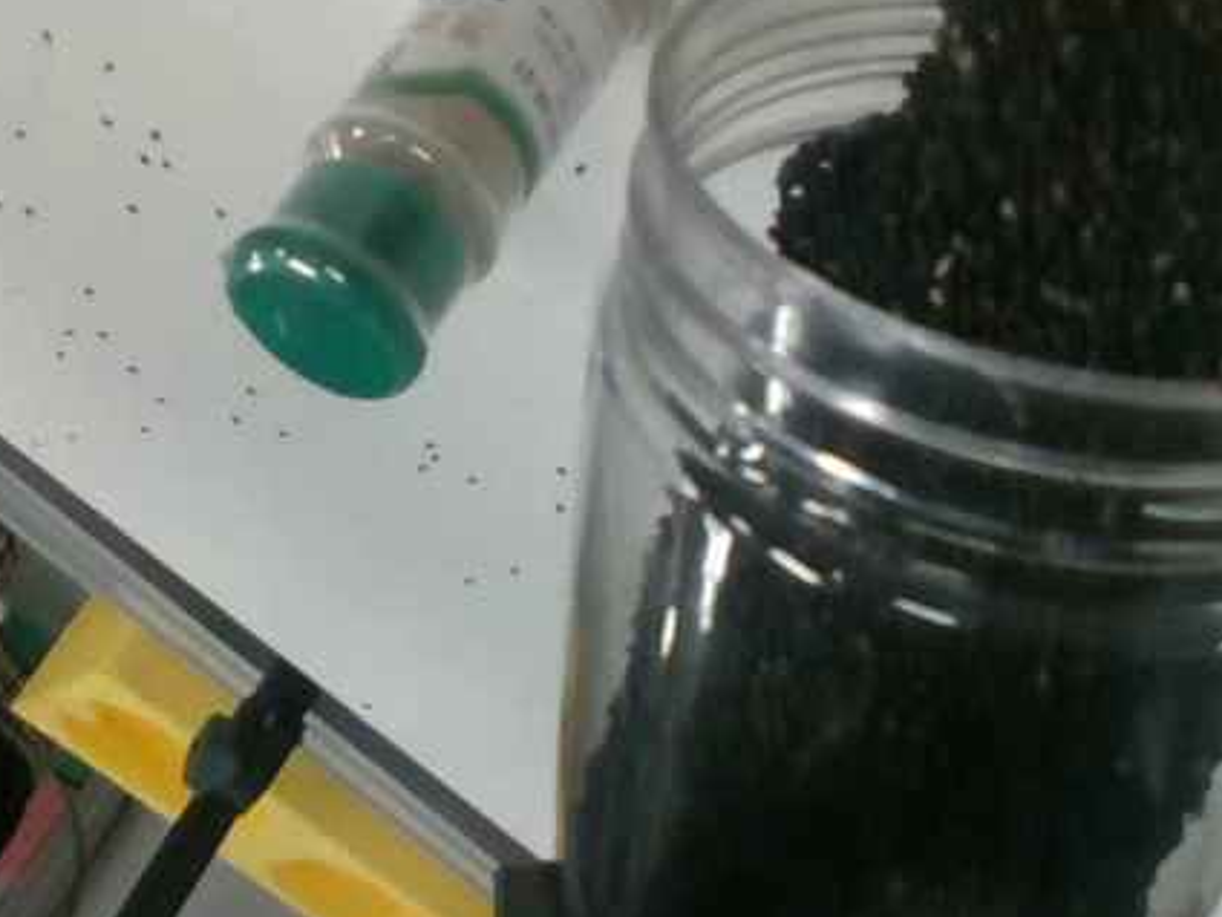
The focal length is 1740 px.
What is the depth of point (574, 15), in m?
0.31
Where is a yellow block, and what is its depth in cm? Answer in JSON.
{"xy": [116, 699], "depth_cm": 89.0}
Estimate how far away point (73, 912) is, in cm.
233.9
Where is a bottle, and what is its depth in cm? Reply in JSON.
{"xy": [404, 197], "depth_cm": 28.6}
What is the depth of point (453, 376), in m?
0.48
